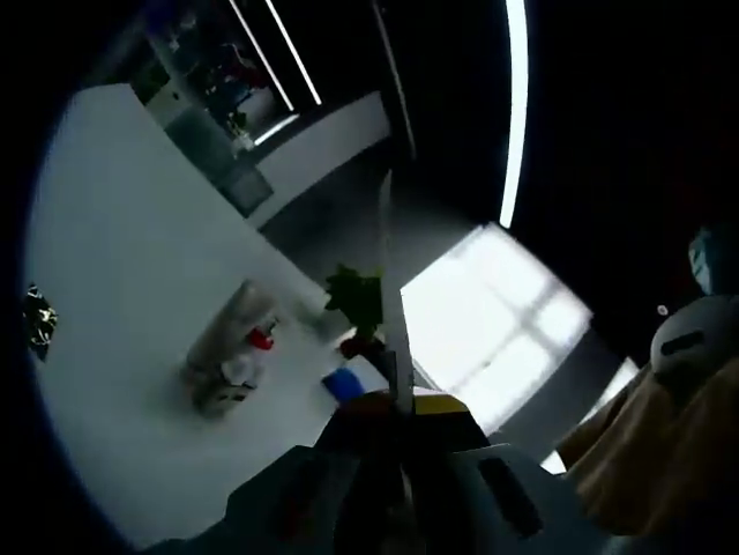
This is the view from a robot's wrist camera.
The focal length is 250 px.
- Checking: how far is point [366, 193] from my camera right now? Roughly is fine.
- Around 3.1 meters.
- Pick the farther one: point [300, 163] or point [214, 243].
- That's point [300, 163].
- Estimate the distance from the camera to point [567, 348]. Roughly is fine.
- Depth: 1.9 meters.
- Is the distance from the camera to point [480, 384] smaller than the distance from the camera to point [432, 259]? Return a boolean.
- True
